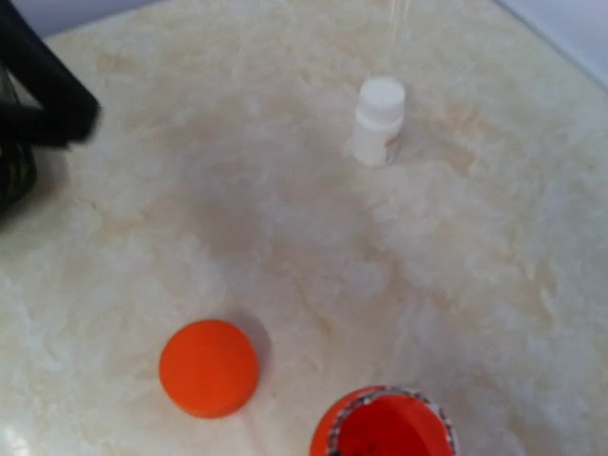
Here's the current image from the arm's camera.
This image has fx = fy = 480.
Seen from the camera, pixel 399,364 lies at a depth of 10.3 inches.
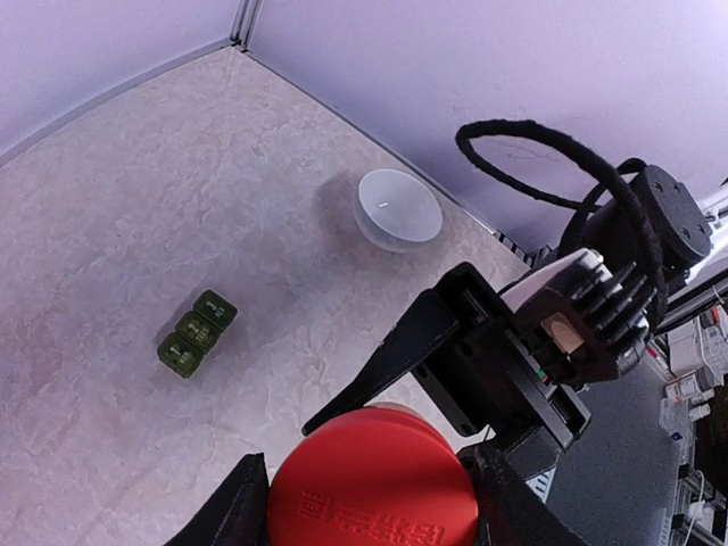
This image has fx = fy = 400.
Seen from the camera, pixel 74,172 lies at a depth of 15.9 inches.
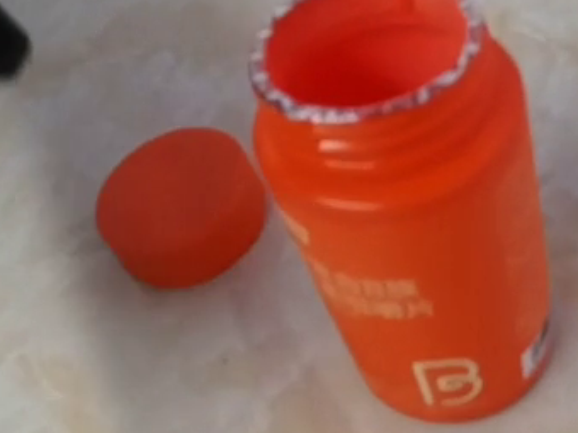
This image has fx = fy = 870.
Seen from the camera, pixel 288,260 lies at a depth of 10.1 inches.
